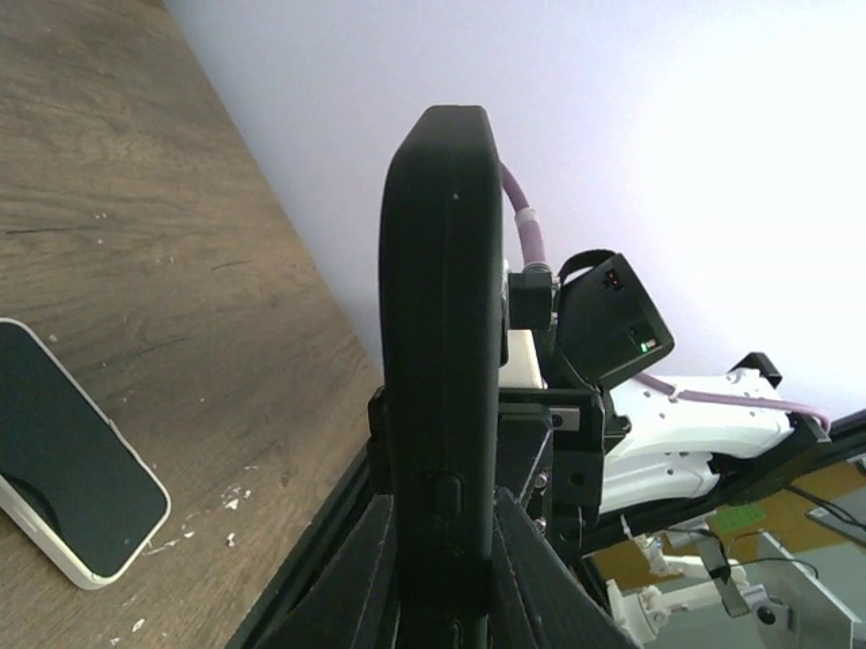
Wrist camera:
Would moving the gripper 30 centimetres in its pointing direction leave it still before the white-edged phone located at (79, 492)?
No
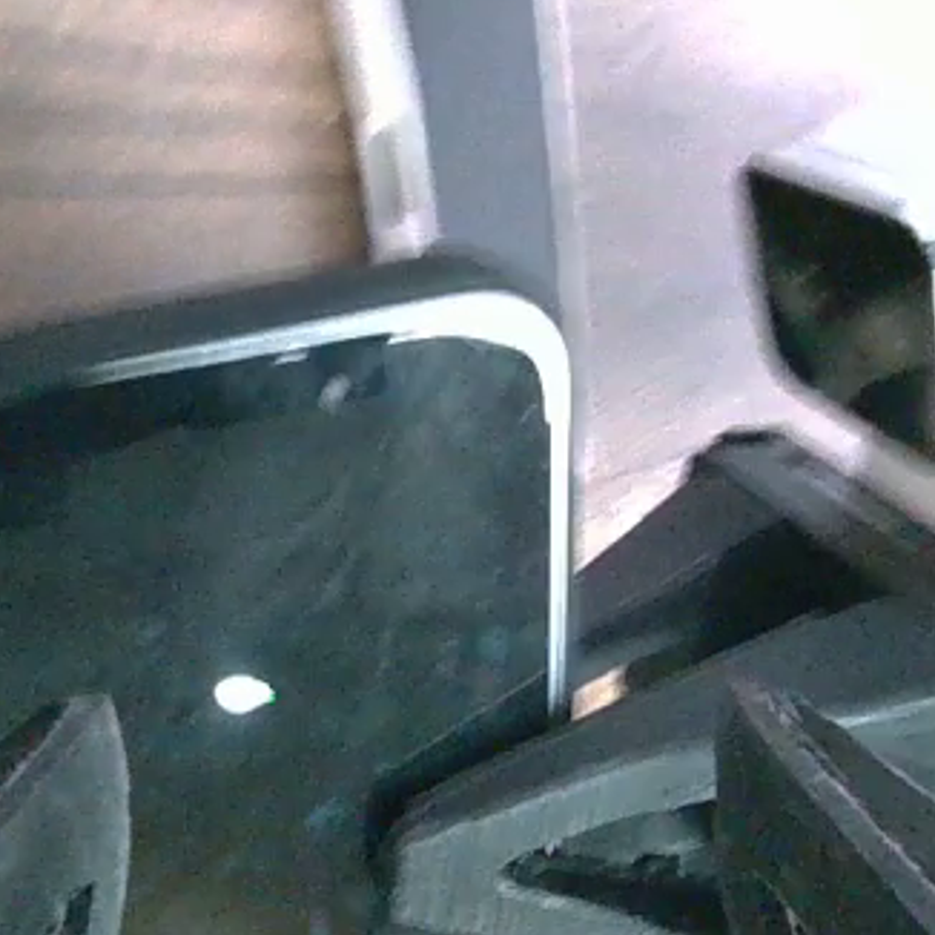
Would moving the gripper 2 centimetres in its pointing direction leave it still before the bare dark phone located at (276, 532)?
Yes
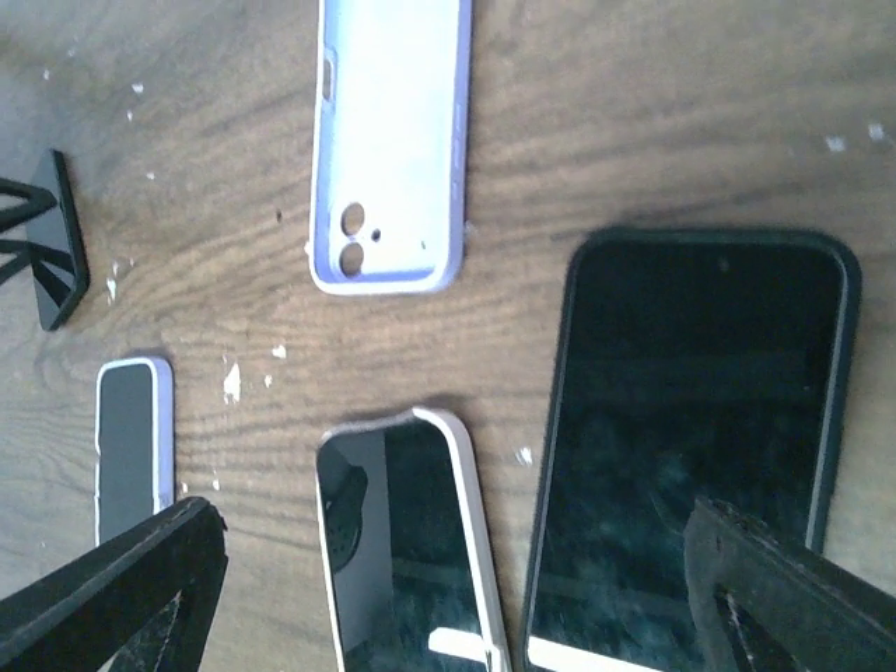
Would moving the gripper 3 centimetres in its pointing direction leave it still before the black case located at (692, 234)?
Yes
